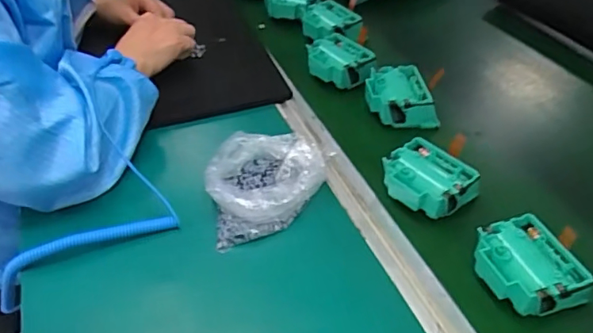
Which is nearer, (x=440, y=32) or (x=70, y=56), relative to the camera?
(x=70, y=56)

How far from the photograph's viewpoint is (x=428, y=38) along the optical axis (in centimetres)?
85.8

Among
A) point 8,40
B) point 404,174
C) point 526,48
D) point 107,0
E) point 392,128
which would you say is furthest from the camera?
point 526,48

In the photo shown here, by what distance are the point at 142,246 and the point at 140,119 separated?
0.497 ft

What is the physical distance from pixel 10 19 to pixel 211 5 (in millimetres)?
447

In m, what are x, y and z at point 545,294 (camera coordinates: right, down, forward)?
(0.186, 0.097, 0.392)

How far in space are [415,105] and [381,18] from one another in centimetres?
34.3

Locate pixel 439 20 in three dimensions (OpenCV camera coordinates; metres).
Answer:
(0.235, -0.241, 0.868)

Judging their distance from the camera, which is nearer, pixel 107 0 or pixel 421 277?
pixel 421 277

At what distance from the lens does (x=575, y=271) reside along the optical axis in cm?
40.8

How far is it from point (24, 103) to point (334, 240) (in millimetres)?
298

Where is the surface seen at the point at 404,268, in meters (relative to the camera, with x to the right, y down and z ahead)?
(0.094, 0.089, 0.447)

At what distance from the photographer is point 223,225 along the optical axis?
0.465 m

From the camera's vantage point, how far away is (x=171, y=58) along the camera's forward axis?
2.048 ft

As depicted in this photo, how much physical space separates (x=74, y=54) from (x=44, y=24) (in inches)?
1.74

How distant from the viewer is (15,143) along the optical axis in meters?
0.414

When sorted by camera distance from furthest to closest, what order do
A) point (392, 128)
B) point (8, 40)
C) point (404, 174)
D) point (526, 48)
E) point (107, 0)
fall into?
point (526, 48), point (107, 0), point (392, 128), point (404, 174), point (8, 40)

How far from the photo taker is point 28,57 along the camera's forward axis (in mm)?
445

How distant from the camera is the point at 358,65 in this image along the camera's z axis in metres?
0.655

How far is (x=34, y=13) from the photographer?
46.4 cm

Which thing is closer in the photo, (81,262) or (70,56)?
(81,262)

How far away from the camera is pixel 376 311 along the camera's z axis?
1.356 feet

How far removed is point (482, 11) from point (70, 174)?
0.712 m
